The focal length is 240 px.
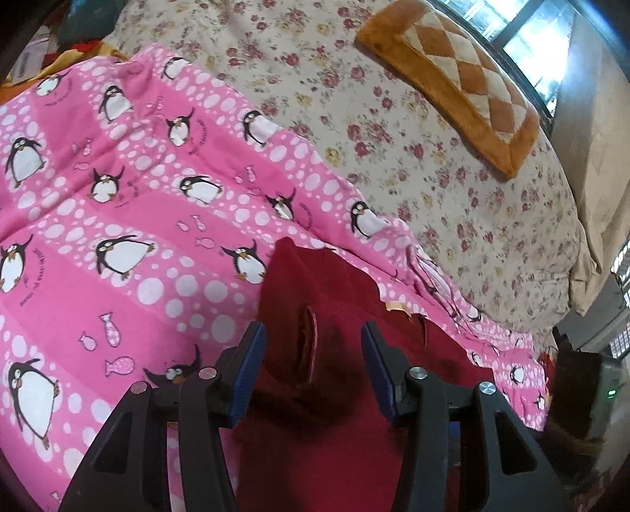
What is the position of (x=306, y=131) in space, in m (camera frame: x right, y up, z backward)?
(-0.012, 0.191, -0.311)

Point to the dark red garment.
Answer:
[347, 355]

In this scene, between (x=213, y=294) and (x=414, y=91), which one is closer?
(x=213, y=294)

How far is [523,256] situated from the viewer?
1.452 feet

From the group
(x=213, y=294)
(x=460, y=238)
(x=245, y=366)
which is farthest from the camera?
(x=460, y=238)

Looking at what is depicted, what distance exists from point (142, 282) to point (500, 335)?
0.65 metres

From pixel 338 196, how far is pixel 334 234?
0.05m

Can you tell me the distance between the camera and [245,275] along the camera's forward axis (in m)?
0.22

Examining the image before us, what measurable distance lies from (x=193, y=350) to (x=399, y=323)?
251mm

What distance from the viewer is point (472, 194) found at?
38.6 centimetres

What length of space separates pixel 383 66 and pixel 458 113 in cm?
14.9

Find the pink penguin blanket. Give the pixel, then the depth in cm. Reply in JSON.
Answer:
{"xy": [117, 221], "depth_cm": 17.0}

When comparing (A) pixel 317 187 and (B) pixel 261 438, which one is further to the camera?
(A) pixel 317 187

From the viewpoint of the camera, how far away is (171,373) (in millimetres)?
124

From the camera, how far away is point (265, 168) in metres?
0.29

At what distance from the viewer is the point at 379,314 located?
0.29 meters

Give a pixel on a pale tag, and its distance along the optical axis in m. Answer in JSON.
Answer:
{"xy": [398, 305], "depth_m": 0.324}

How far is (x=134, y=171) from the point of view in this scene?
0.21m

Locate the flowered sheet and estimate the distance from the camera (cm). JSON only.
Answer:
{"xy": [394, 130], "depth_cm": 32.4}

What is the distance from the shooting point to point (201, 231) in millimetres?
218

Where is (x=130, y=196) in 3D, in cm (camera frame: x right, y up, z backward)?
(-19.8, 7.3, -19.8)
